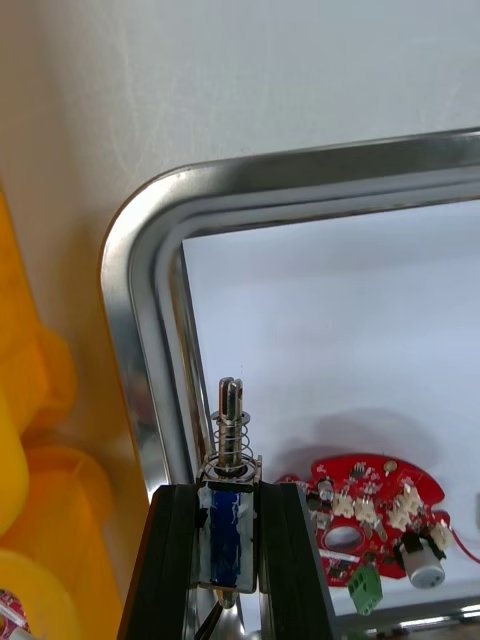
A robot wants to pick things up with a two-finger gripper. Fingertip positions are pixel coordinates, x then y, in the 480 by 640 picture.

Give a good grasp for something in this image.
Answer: [[342, 578], [388, 596]]

